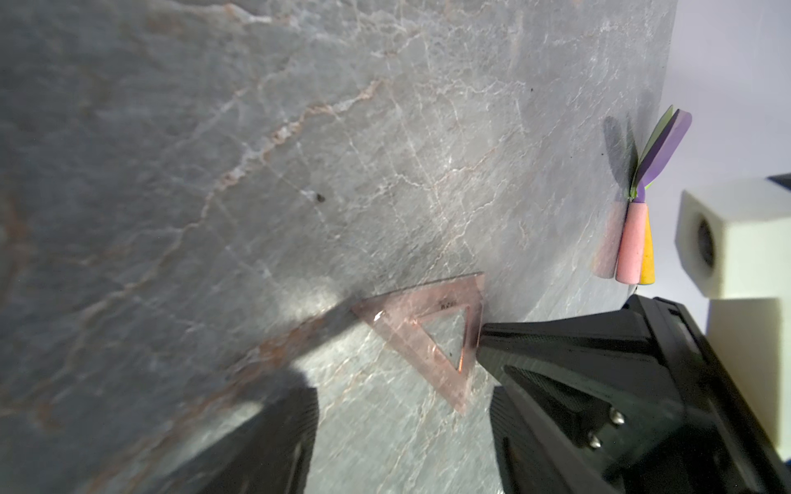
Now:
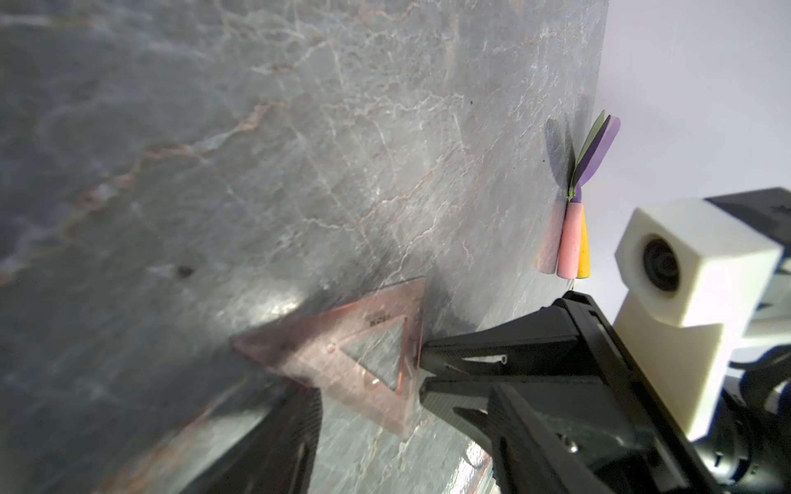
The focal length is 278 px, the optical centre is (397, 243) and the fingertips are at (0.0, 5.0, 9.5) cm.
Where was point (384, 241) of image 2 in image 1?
[452, 205]
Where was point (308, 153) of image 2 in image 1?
[402, 121]
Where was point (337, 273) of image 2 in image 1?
[415, 225]
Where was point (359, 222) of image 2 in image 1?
[434, 184]
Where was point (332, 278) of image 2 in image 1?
[411, 228]
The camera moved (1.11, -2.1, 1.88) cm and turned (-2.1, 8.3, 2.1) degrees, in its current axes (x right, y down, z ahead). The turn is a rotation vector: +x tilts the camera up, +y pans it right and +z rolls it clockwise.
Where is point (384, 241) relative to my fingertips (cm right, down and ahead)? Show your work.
In image 1: (452, 205)
Lens distortion: small
Corrected for the turn = (452, 205) rotated by (2.1, -8.3, -2.1) degrees = (410, 194)
Shift in y = 194 - 241 = -47 px
Pixels from centre = 194 - 243 = -49 px
Depth = (focal length * move down - pixels from centre * move ahead) / shift = (278 * (-2.1) - (-49) * 1.88) / (-47) = (-583.8 - (-92.12)) / (-47) = -491.68 / (-47) = 10.5 cm
Right of the camera = (x - centre x) * depth / focal length = (384 - 397) * 10.5 / 278 = -0.5 cm
Down from the camera = (y - centre y) * depth / focal length = (241 - 243) * 10.5 / 278 = -0.1 cm
Offset = (right, down, depth) - fingertips = (-0.5, -0.1, 10.5) - (0.0, 5.0, 9.5) = (-0.5, -5.1, 1.0) cm
Would the fingertips close on that exact spot? no
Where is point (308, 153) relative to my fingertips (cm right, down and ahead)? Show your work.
In image 1: (402, 121)
Lens distortion: small
Corrected for the turn = (402, 121) rotated by (2.1, -8.3, -2.1) degrees = (356, 108)
Shift in x = 356 - 308 = 48 px
Pixels from centre = 356 - 397 = -41 px
Depth = (focal length * move right - pixels from centre * move ahead) / shift = (278 * 1.11 - (-41) * 1.88) / 48 = (308.58 - (-77.08)) / 48 = 385.66 / 48 = 8.0 cm
Right of the camera ≈ -2.6 cm
Down from the camera ≈ -2.4 cm
Offset = (right, down, depth) - fingertips = (-2.6, -2.4, 8.0) - (0.0, 5.0, 9.5) = (-2.6, -7.4, -1.5) cm
Would the fingertips close on that exact spot? no
